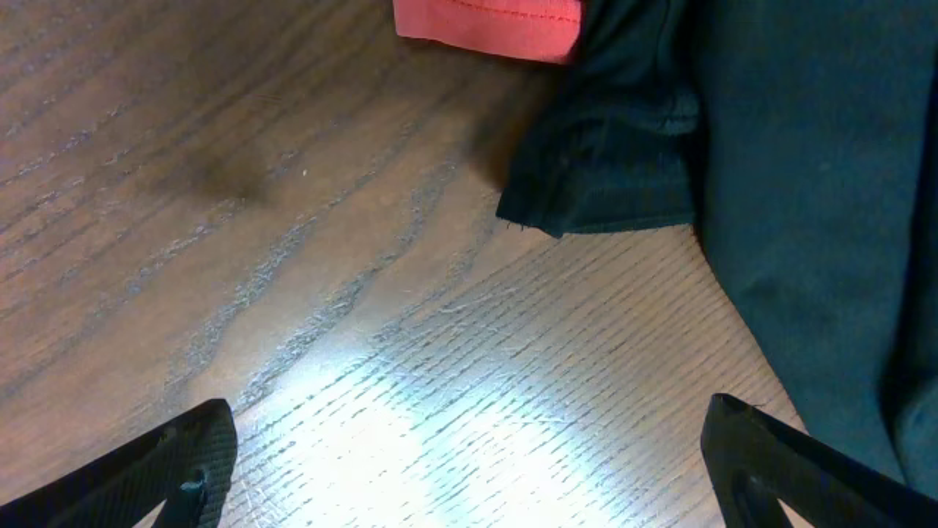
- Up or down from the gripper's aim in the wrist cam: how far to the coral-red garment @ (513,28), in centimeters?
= up 7.6
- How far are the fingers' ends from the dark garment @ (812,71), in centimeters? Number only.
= 15.0
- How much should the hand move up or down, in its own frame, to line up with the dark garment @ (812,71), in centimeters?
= up 6.4
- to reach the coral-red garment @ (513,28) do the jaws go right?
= Yes.
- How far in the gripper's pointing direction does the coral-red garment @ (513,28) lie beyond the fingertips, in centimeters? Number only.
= 8.5
